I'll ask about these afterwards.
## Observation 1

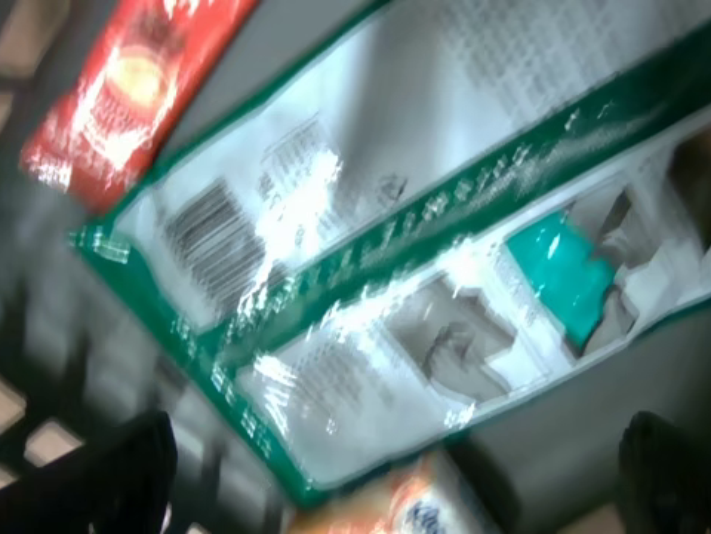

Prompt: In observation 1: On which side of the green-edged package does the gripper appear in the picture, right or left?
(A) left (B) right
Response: A

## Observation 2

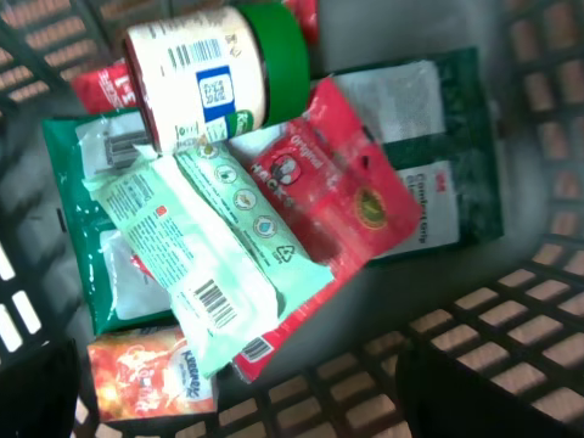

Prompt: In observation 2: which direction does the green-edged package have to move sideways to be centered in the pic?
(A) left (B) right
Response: B

